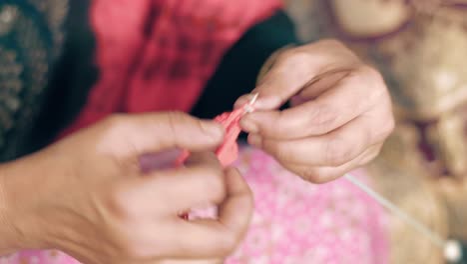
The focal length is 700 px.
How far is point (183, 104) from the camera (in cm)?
44.4
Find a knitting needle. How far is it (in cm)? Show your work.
Position in the image: (436, 239)
Endpoints: (248, 103), (460, 257)
Apparent size = sqrt((460 - 248)^2 + (257 - 103)^2) = 262 px
True size ≈ 19.0 cm
Distance from the camera = focal length * true size / apparent size = 700 * 19.0 / 262 = 50.8 cm
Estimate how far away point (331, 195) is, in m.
0.430
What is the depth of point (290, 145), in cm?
32.5
